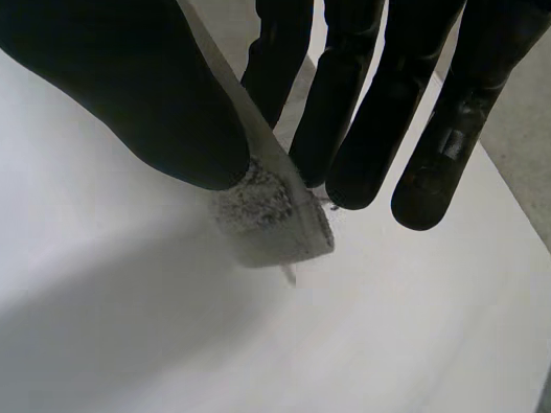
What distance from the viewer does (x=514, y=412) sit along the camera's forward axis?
439 millimetres

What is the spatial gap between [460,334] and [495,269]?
0.144m

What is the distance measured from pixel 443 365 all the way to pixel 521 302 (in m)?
0.211

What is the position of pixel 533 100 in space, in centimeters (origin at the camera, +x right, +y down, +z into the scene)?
(38.7, -15.8, 60.1)

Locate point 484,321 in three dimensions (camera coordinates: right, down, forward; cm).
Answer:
(24.8, 13.6, 47.2)

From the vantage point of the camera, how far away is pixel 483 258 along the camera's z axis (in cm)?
53.0

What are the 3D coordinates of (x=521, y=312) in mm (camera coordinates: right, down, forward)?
(327, 141, 528)

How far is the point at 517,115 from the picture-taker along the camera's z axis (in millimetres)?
623

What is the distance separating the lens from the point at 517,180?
0.651 meters

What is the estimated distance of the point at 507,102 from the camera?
62.5cm

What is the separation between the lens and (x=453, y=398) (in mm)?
398

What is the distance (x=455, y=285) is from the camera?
47.0cm

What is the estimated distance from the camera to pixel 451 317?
1.448ft

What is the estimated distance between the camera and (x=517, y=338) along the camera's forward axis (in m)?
0.496
